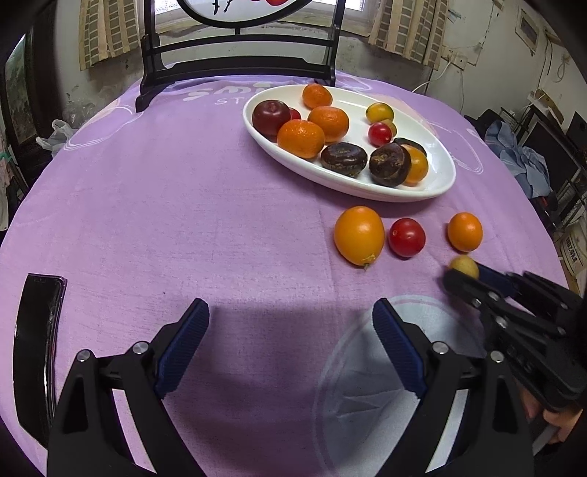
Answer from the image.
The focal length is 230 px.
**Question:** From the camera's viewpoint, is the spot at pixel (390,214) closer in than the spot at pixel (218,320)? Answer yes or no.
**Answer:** no

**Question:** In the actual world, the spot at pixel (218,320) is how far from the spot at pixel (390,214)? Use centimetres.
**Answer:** 16.5 centimeters

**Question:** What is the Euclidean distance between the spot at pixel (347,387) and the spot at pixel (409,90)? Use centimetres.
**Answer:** 125.3 centimeters

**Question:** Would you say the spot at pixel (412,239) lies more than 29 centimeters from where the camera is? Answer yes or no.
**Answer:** no

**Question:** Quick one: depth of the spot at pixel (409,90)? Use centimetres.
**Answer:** 83.1 centimeters

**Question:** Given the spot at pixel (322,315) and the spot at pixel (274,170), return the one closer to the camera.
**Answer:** the spot at pixel (322,315)

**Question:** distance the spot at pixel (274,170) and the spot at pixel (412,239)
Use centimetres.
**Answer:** 13.2 centimeters

